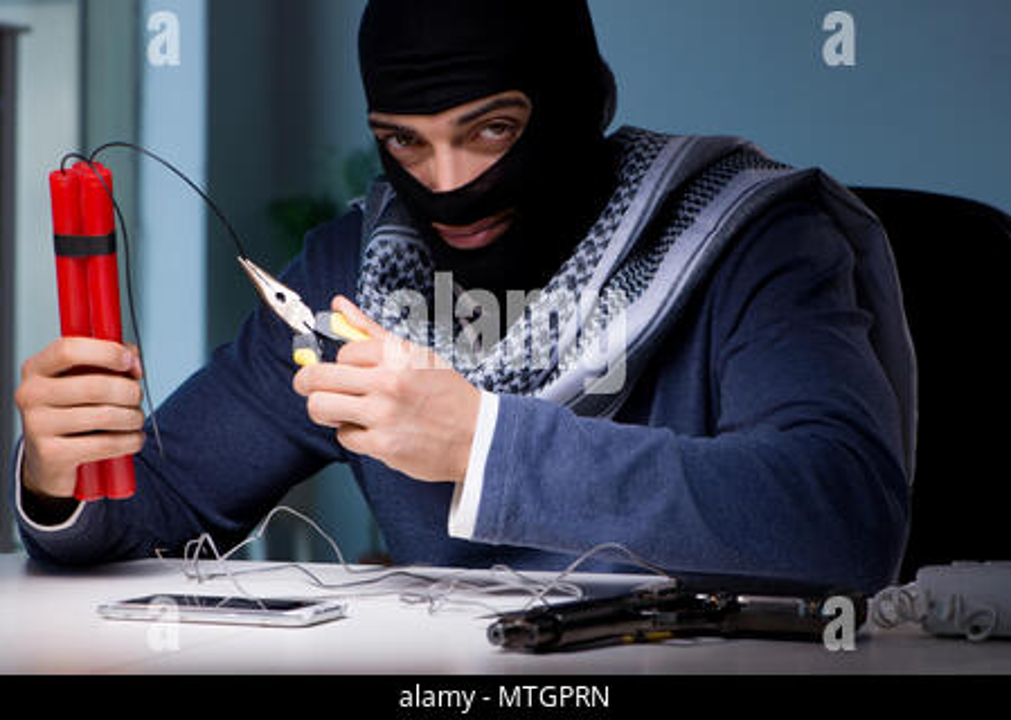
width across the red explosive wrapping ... 0.04 m
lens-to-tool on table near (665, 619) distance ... 1.35 m
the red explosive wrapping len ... 0.23 m
